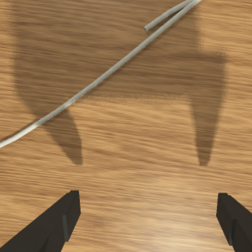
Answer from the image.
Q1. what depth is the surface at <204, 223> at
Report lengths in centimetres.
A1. 17.7 cm.

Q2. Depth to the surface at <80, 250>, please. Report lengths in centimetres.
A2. 19.0 cm.

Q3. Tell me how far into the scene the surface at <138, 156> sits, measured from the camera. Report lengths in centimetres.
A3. 17.5 cm.

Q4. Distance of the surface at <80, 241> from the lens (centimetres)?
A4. 18.9 cm.

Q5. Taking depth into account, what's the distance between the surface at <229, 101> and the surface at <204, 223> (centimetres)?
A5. 10.4 cm.

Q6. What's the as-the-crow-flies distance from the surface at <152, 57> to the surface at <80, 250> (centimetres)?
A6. 17.4 cm.

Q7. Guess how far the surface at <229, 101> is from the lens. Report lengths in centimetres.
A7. 16.3 cm.

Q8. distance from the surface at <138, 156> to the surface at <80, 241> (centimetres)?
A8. 9.0 cm.

